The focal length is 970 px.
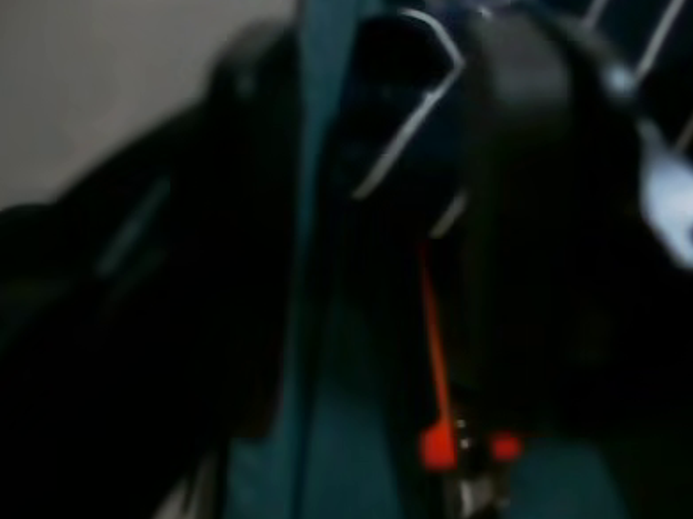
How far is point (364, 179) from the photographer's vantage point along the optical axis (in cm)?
32.4

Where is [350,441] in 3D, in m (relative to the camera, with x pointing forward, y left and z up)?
(0.304, -0.002, -0.056)

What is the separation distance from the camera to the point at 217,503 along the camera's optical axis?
29.6 cm

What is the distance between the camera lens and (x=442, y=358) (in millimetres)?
305

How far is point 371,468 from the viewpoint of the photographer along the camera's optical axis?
11.84 inches

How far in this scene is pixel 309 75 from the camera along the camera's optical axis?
0.349 meters

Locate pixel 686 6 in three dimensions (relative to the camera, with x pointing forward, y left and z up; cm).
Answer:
(33.7, -12.5, 9.3)

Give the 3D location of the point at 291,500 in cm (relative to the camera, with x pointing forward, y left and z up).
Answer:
(29.1, 1.5, -7.0)

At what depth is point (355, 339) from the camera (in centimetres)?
31.5

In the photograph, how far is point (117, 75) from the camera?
1.151ft

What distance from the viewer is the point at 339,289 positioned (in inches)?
12.65

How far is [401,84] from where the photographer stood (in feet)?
1.094
